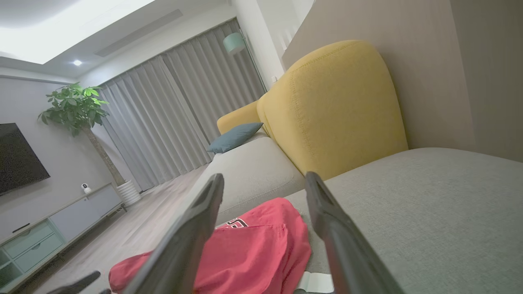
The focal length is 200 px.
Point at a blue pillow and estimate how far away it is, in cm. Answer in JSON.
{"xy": [242, 132], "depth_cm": 182.7}
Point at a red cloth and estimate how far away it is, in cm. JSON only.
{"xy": [255, 254], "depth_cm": 25.7}
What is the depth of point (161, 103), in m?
3.61
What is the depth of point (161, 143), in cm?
378.0
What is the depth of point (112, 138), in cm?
370.8
